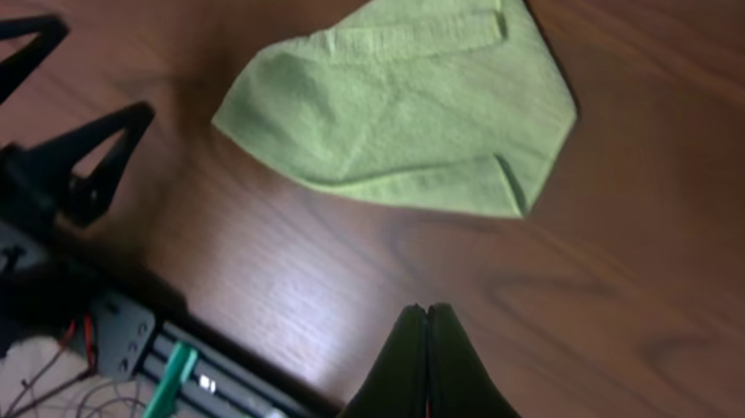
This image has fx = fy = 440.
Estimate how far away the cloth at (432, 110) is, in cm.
38.2
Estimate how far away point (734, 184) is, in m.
0.355
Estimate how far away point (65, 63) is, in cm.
44.4
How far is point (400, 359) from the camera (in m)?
0.068
